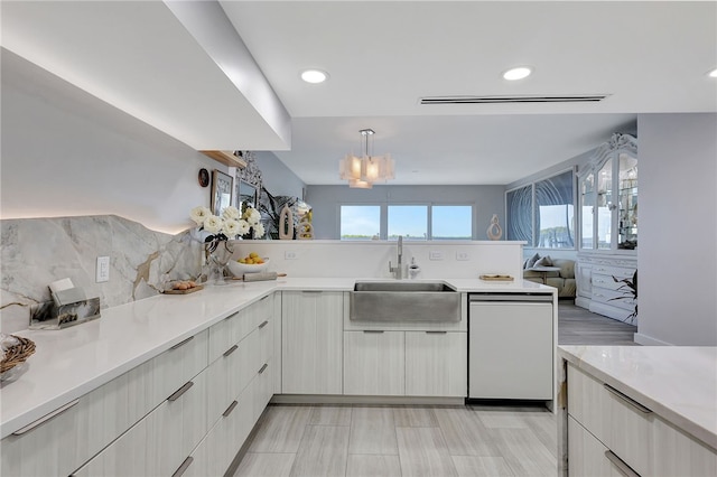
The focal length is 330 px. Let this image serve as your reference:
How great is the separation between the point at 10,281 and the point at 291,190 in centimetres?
631

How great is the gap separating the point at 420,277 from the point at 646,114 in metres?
3.14

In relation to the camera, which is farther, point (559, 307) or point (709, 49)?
point (559, 307)

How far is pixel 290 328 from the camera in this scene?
7.67 feet

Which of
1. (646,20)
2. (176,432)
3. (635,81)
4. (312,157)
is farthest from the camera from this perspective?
(312,157)

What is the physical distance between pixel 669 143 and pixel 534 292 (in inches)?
101

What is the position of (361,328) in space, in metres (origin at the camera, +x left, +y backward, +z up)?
(-0.02, -2.33, -0.64)

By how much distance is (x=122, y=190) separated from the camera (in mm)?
1652

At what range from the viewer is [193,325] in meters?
1.23

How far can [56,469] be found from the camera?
2.27 ft

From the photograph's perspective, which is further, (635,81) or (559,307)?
(559,307)

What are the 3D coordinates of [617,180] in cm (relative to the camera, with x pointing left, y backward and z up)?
(-376, -477, 84)

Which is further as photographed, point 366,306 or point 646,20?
point 366,306

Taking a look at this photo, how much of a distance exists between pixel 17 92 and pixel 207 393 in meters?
1.28

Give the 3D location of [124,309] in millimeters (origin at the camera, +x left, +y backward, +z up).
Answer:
(1101, -1550, -335)

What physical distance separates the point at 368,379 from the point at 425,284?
2.88 ft

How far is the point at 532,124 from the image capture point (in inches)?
171

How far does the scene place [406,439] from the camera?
1977 millimetres

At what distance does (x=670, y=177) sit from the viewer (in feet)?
11.0

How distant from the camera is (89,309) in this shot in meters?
1.34

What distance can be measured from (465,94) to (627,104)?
1.15m

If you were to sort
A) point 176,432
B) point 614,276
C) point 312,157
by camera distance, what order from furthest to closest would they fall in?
point 312,157 > point 614,276 > point 176,432

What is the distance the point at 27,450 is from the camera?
2.07 ft
